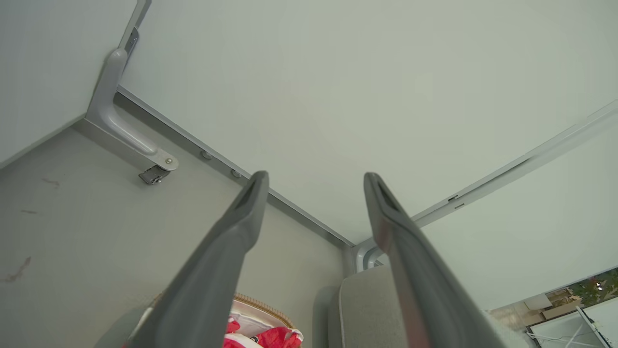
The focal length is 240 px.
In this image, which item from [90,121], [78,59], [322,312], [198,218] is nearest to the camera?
[78,59]

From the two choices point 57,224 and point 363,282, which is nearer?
point 57,224

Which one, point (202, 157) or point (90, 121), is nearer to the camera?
point (90, 121)

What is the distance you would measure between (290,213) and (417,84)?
0.619 metres

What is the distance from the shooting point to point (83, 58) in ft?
1.145

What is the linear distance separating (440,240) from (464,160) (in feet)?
1.296

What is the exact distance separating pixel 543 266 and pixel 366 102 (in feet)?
3.960

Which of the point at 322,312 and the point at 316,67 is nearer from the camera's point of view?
the point at 316,67

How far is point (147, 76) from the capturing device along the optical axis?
0.563 metres

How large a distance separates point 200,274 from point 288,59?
1.800 feet

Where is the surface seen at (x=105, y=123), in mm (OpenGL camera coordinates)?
(-438, 88, -484)

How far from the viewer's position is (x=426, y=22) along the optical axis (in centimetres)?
48.3

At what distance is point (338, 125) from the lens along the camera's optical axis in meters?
0.639

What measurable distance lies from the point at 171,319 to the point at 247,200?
44 mm

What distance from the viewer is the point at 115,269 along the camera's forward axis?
0.430 meters

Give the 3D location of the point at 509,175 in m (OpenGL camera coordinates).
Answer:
(0.638, -0.035, -0.735)

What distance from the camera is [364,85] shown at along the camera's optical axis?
57.0 cm

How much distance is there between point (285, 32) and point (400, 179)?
21.18 inches

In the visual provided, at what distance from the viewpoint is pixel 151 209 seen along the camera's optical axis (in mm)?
546

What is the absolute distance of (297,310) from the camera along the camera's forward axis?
2.208 ft

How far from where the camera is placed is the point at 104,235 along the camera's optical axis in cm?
44.9

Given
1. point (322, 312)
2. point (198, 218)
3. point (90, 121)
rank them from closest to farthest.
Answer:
point (90, 121) → point (198, 218) → point (322, 312)

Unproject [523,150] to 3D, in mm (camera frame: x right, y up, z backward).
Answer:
(629, 42, -674)
